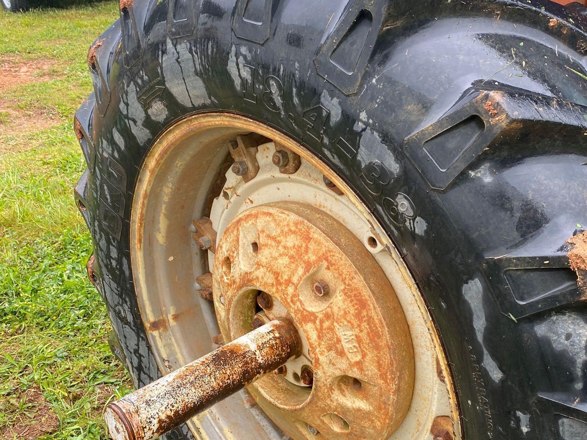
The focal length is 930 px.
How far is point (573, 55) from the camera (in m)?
1.468
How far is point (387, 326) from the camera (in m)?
1.587
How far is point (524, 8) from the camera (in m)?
1.461
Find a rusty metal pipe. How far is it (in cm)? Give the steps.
Location: (199, 384)
Opposite edges: (110, 433), (296, 331)
Size in the image = √((296 - 110)² + (433 - 331)²) = 212 px
Physical size ≈ 37.7 cm
Depth = focal length × physical size / size in the image = 930 × 37.7 / 212 = 165.4 cm
